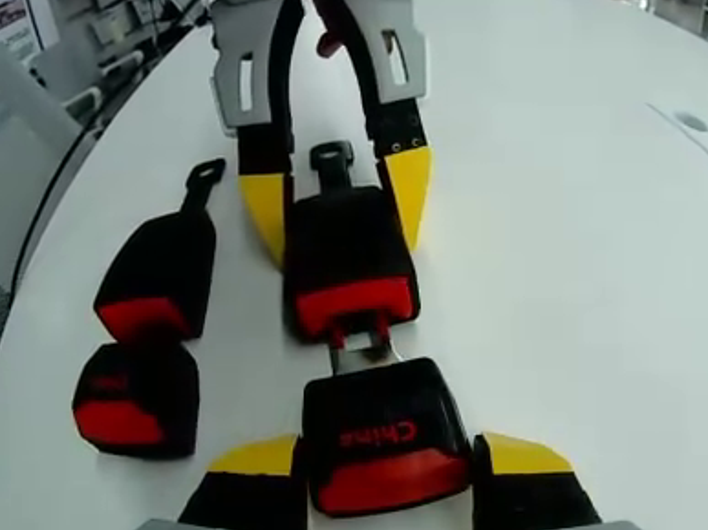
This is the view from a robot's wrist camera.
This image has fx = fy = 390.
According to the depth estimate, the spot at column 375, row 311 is 15.3 centimetres from the camera.
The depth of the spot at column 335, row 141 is 26.9 centimetres.
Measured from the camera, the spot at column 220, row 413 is 14.8 centimetres away.
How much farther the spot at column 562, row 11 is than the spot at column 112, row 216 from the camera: 30.9 centimetres.
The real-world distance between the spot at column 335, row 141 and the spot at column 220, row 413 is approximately 19.8 centimetres.
